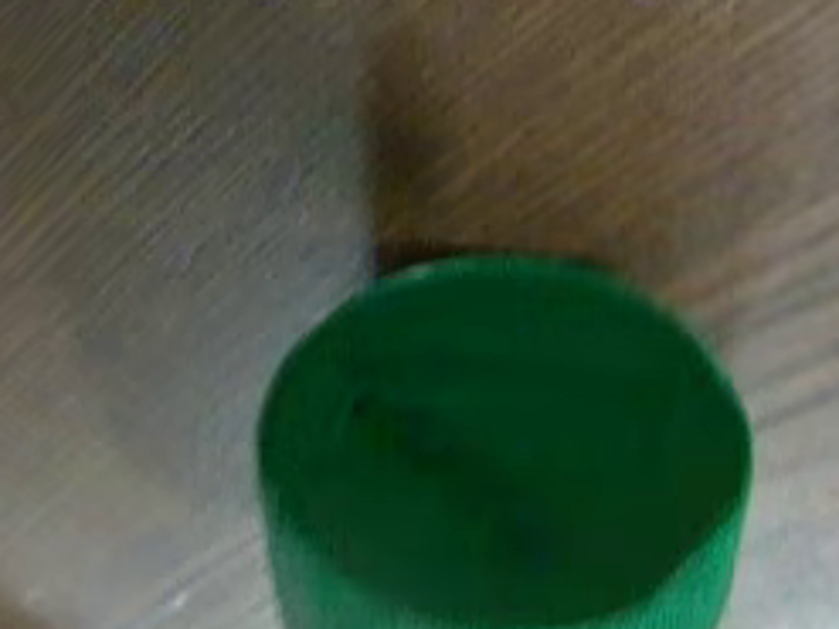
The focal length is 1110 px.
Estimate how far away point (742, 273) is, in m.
0.167
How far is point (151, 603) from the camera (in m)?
0.259
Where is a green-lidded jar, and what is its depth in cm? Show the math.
Pixel: (504, 426)
Opposite edges: (273, 572), (732, 572)
Apparent size = 732 - 273 = 459 px
Actual size: about 5.9 cm
Depth = focal length * actual size / apparent size = 1110 * 5.9 / 459 = 14.3 cm
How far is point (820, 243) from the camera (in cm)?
16.1
